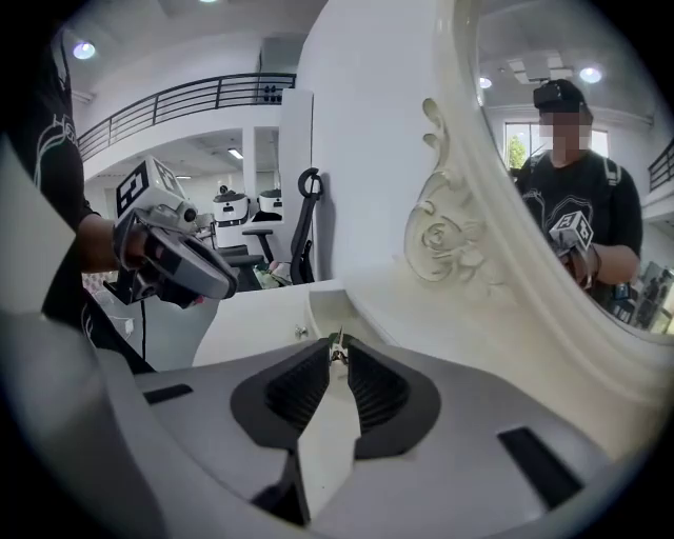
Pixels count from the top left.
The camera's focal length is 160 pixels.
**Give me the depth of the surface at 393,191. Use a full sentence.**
The surface at 393,191 lies at roughly 36.4cm from the camera.

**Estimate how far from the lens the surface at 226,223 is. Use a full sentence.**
The surface at 226,223 appears at a camera distance of 214.2cm.

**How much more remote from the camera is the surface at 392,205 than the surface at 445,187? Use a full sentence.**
The depth gap between the surface at 445,187 and the farther surface at 392,205 is 17.6cm.

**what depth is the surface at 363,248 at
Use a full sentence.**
The camera sees the surface at 363,248 at a depth of 54.7cm.

